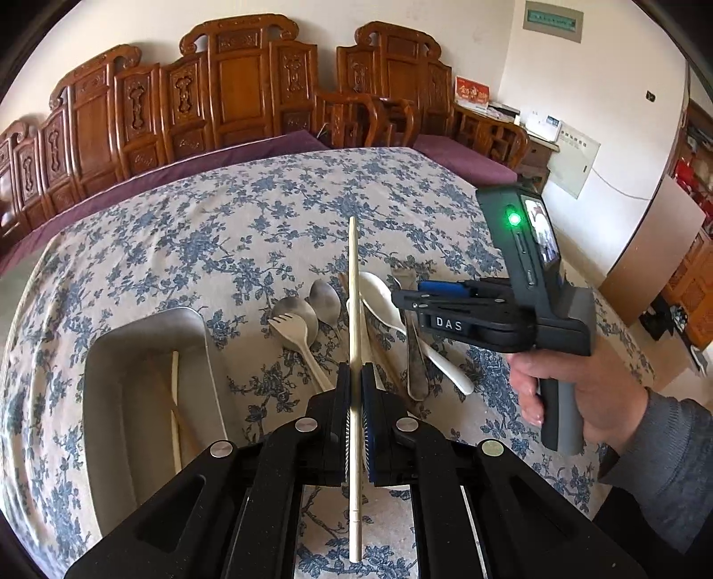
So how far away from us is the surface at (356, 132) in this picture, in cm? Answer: 76.7cm
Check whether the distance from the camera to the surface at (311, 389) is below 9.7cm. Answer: Nope
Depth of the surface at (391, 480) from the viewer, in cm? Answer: 6.4cm
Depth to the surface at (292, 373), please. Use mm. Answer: 219mm
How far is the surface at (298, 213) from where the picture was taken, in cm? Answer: 38.2cm
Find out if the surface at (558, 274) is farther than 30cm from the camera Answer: Nope
